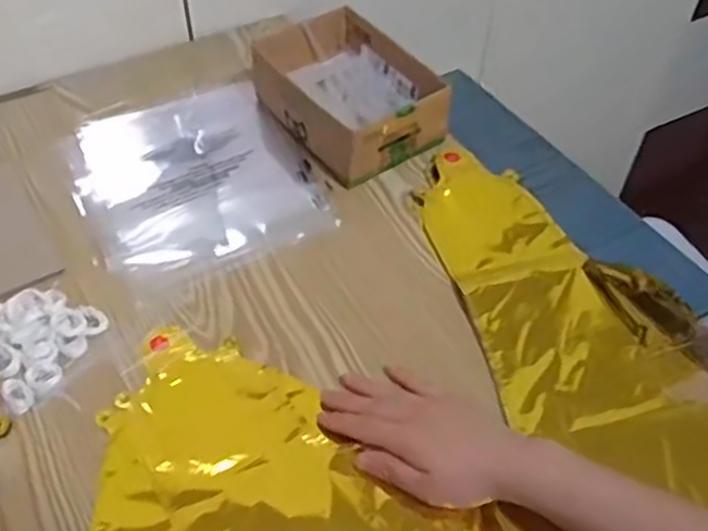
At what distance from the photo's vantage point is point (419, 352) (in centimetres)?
59.9

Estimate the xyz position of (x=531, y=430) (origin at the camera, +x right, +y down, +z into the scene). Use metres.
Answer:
(0.132, 0.123, 0.559)

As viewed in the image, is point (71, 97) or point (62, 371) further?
point (71, 97)

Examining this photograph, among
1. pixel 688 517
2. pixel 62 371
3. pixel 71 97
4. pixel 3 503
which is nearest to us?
pixel 688 517

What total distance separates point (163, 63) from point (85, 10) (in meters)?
0.106

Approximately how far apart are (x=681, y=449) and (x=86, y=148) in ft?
1.981

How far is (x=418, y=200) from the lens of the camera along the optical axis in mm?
715

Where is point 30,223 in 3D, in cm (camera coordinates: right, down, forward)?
(-30.7, -4.0, 68.7)

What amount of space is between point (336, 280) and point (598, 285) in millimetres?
230

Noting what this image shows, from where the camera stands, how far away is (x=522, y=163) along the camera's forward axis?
826 mm

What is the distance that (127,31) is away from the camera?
87.4 cm

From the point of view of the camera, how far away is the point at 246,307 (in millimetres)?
627

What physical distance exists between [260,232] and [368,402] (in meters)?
0.208

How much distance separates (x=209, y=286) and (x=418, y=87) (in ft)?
0.998

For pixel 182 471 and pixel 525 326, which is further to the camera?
pixel 525 326

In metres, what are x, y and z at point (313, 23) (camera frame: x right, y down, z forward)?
(-0.044, -0.262, 0.799)

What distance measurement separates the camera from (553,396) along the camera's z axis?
0.579 metres

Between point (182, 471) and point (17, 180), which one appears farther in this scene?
point (17, 180)

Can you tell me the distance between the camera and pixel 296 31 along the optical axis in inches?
31.38

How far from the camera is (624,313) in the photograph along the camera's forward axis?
2.100 ft

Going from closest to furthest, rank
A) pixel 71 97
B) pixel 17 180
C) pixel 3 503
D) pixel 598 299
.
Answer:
pixel 3 503, pixel 598 299, pixel 17 180, pixel 71 97

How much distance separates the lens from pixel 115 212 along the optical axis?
0.698 m

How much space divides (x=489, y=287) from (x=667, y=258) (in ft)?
0.672
